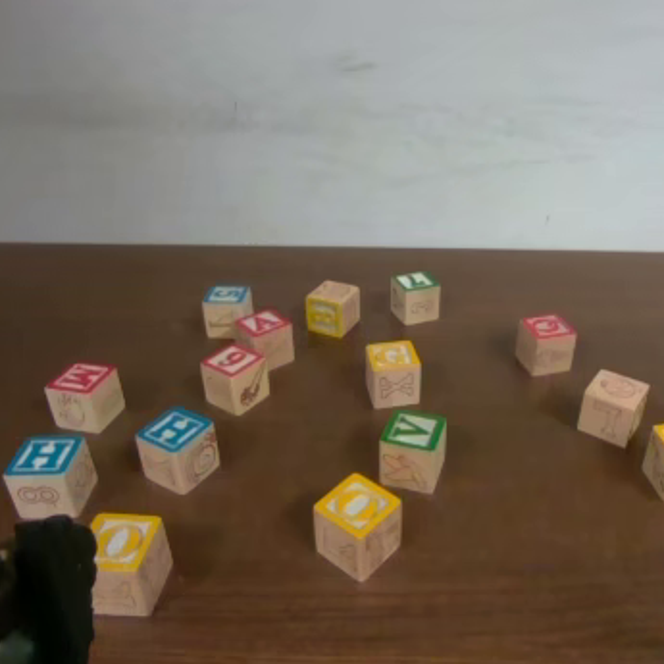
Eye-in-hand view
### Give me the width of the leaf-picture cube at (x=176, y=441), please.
1.8 inches.

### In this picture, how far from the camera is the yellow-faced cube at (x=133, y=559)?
10.4 inches.

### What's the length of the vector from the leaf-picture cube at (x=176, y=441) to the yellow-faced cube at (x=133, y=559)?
3.1 inches.

